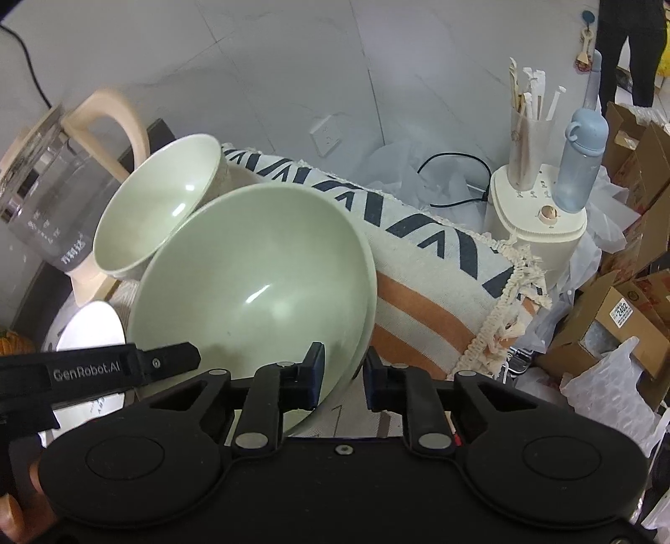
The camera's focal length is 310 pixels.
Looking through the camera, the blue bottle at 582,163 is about 36.5 cm away.
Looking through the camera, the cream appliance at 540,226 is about 47.0 cm away.
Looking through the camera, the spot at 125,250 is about 24.8 cm away.
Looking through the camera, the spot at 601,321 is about 40.0 cm away.
